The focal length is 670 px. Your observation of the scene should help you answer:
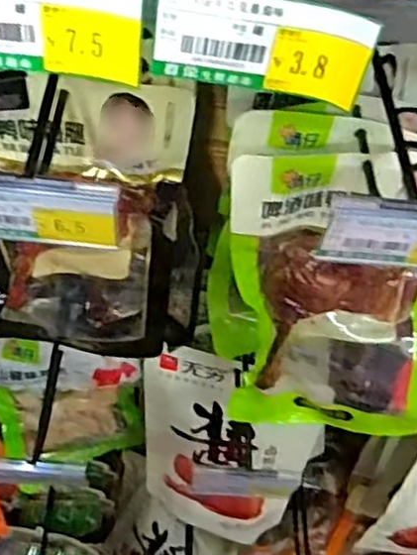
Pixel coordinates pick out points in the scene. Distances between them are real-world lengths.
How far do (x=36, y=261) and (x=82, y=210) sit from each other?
192 mm

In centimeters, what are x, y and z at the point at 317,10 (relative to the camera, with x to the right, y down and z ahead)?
(3.8, -9.4, 23.6)

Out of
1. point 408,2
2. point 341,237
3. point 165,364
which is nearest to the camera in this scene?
point 408,2

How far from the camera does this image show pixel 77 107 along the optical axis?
0.404 metres

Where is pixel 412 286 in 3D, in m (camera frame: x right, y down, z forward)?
(0.134, 0.006, 0.437)

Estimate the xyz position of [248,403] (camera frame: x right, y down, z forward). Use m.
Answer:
(0.031, 0.097, 0.512)

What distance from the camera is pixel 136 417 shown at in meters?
0.726

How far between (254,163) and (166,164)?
8.2 cm

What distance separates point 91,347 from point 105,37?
342mm

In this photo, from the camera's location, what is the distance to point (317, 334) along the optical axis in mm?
455

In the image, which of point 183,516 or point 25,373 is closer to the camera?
point 25,373

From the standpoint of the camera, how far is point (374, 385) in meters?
0.470

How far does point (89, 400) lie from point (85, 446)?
0.082m

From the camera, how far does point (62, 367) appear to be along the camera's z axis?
629 millimetres

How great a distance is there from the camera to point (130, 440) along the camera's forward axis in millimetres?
738

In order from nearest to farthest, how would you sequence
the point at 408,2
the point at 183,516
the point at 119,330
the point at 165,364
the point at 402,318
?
the point at 408,2 < the point at 402,318 < the point at 119,330 < the point at 165,364 < the point at 183,516

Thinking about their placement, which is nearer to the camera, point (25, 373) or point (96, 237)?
point (96, 237)

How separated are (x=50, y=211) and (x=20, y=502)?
679 millimetres

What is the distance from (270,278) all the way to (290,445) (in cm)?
27.2

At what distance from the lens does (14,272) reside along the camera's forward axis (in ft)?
1.574

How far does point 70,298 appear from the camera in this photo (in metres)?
0.526

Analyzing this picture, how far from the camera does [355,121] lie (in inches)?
15.20

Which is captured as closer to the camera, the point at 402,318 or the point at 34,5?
the point at 34,5
